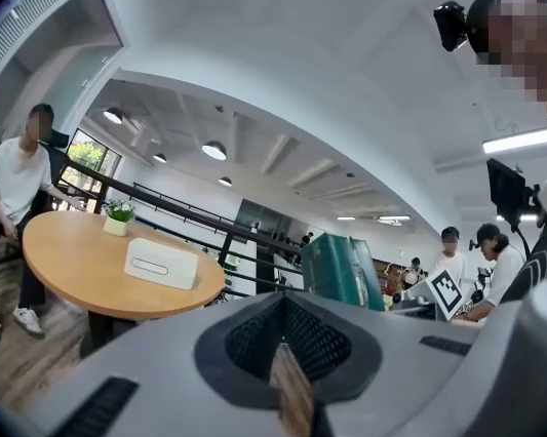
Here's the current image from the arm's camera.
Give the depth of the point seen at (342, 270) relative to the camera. About 0.5 ft
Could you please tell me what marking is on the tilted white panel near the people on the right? A black-and-white square marker pattern
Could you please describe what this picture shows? A wide-angle view from a gripper shows a bright indoor room with a wooden-topped table holding a potted plant and a white object, a dark green box-like item, black railings, and several people around the space.
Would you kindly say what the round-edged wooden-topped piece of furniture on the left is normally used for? It is a table, normally used for putting things on or sitting around.
